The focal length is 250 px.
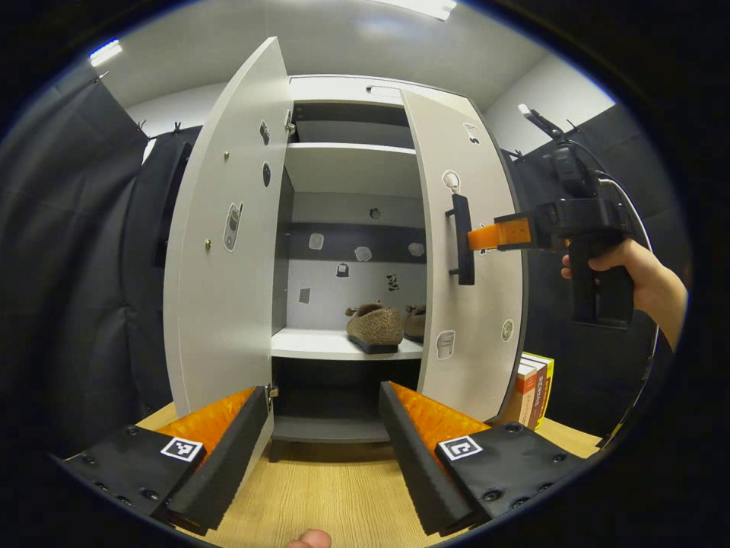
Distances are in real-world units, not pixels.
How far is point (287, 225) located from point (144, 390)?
1010mm

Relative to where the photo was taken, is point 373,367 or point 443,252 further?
point 373,367

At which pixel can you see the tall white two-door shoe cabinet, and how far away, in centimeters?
(353, 175), 61.8 centimeters

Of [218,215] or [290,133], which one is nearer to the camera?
[218,215]

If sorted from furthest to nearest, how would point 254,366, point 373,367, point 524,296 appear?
point 373,367 > point 524,296 > point 254,366

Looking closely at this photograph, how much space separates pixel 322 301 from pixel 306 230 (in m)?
0.258

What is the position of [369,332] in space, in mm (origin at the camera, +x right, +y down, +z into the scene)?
(10, 111, 401)

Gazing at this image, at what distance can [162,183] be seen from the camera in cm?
72.0

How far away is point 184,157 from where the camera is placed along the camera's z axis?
78.0 cm

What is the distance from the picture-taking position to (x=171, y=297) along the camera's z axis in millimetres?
128

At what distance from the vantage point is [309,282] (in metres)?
0.742

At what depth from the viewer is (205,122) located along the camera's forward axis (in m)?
0.146

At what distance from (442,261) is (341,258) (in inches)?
17.60

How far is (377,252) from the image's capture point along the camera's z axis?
0.768 m

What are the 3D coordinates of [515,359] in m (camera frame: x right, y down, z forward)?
(0.312, 0.187, 0.393)

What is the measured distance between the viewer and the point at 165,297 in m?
0.127

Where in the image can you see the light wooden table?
(330,487)

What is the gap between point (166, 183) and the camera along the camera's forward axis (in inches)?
28.92

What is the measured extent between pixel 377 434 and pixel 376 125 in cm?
85.1
